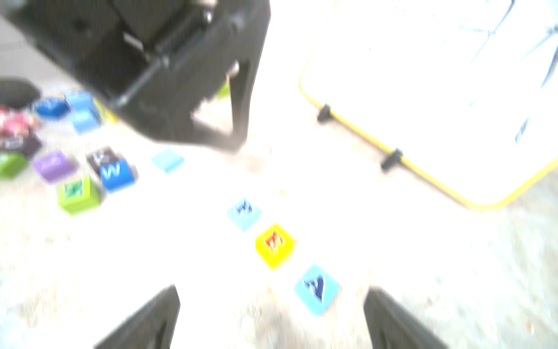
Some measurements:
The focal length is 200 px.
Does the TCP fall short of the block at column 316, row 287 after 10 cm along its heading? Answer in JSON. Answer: {"value": false}
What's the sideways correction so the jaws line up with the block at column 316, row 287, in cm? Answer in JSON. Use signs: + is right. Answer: {"right_cm": 4.0}
